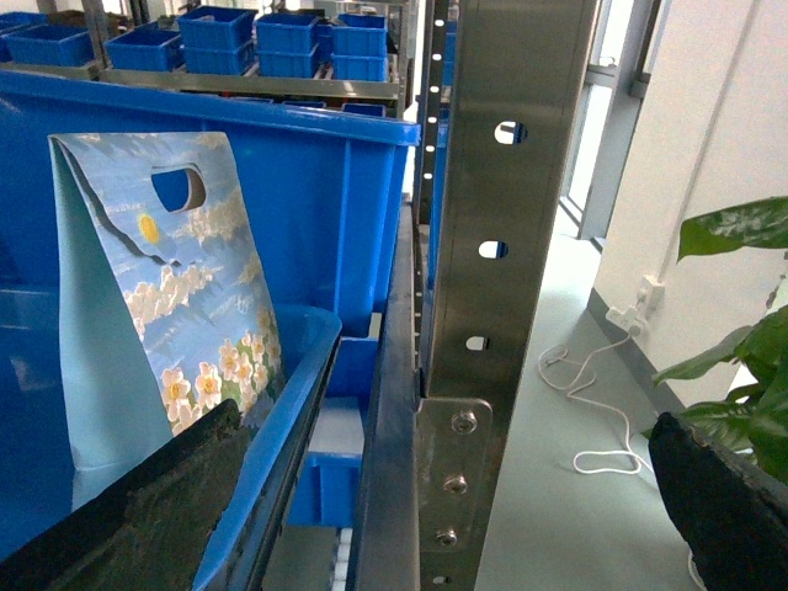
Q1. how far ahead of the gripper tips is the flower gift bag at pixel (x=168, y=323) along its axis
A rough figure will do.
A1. 0.08 m.

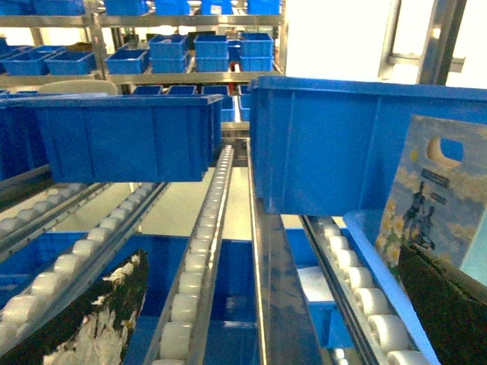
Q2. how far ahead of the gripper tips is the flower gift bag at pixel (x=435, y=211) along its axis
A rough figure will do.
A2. 0.13 m.

